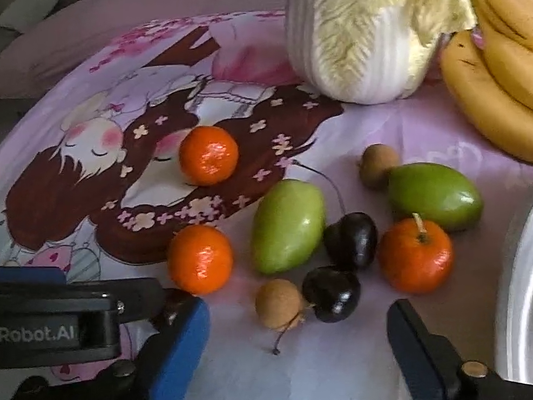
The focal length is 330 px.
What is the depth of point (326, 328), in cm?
15.6
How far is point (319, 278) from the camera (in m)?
0.16
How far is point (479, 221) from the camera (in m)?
0.17
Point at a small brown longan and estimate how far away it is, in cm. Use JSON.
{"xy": [379, 159], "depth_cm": 18.9}
